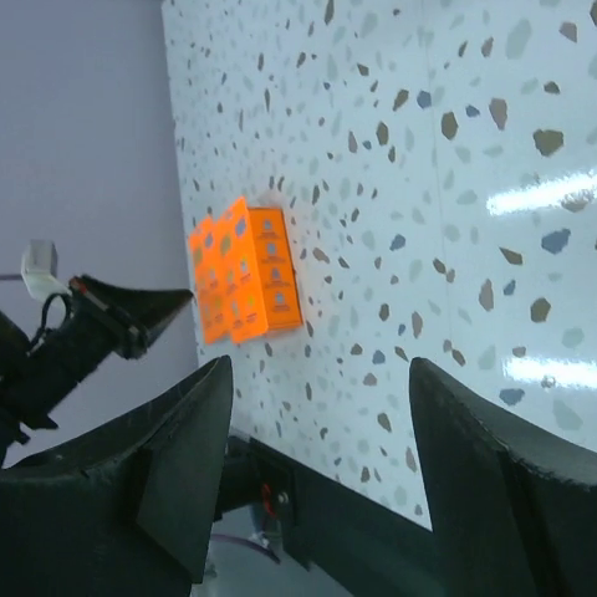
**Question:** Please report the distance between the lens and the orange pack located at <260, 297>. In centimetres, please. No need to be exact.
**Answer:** Close to 51 cm.

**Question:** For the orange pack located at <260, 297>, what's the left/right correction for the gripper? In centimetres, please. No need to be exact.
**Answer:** Roughly 7 cm to the left.

